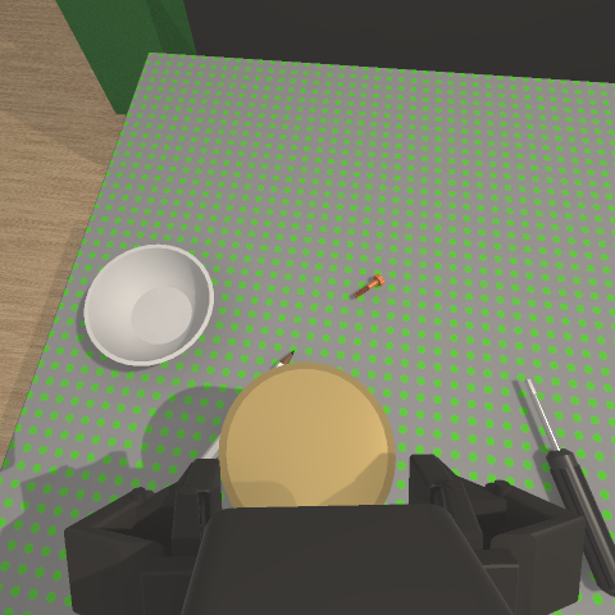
sideways + vertical offset from gripper axis to the can @ (306, 441)
0.2 centimeters to the left, 1.1 centimeters up
Is the gap between the fingertips and the bowl @ (149, 305) smaller than 46 centimeters?
a. Yes
b. No
a
Tell me how the hand must move, in its own frame, to be at the bolt @ (370, 285).
a. 5.4 centimeters to the right, 6.3 centimeters up, 16.0 centimeters forward
b. 5.4 centimeters to the left, 6.3 centimeters down, 16.0 centimeters forward
c. 5.4 centimeters to the left, 6.3 centimeters up, 16.0 centimeters forward
d. 5.4 centimeters to the right, 6.3 centimeters down, 16.0 centimeters forward
a
I need the distance from the fingertips to the screwdriver @ (584, 505).
a. 39.6 centimeters
b. 9.4 centimeters
c. 19.3 centimeters
c
